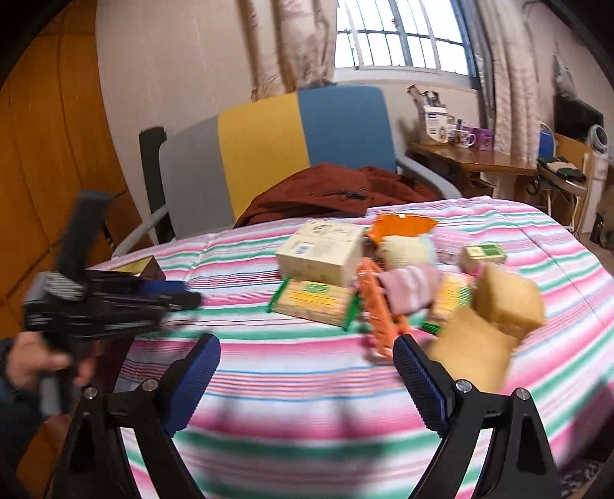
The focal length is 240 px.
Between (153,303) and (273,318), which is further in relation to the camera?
(273,318)

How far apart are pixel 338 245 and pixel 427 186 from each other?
21.66 inches

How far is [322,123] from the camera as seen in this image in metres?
0.851

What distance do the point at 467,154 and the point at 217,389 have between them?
1212 millimetres

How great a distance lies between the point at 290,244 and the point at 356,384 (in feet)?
0.667

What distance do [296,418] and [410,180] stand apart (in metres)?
0.950

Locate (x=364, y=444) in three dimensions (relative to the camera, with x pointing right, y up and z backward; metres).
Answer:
(0.047, -0.142, -0.147)

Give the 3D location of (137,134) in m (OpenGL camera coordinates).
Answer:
(-1.066, 0.856, -1.030)

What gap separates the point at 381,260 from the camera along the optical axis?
33.6cm

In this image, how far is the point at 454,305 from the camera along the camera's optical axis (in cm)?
22.4

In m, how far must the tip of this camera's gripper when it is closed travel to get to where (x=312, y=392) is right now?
0.105

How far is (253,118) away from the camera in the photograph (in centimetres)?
86.0

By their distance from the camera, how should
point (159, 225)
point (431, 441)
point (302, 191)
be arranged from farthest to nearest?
1. point (159, 225)
2. point (302, 191)
3. point (431, 441)

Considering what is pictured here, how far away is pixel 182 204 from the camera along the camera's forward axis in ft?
3.373

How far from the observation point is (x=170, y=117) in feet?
3.292

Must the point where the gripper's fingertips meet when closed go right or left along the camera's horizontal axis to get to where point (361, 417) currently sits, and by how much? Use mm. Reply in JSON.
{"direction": "right", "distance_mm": 46}

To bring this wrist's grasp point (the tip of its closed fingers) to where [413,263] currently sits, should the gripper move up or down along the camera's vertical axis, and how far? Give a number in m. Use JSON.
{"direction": "up", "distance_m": 0.043}

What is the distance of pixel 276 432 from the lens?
6.61 inches

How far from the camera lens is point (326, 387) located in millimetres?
200

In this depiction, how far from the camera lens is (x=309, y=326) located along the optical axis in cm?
26.7

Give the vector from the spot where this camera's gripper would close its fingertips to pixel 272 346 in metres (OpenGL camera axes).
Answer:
(-0.038, -0.050, -0.122)

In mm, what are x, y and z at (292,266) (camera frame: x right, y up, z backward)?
(-17, 3, -315)

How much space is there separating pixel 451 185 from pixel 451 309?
0.547m

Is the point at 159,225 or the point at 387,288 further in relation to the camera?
the point at 159,225

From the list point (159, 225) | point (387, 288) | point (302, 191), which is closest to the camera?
point (387, 288)

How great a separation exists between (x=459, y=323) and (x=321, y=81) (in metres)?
1.140

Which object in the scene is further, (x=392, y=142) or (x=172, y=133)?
(x=172, y=133)
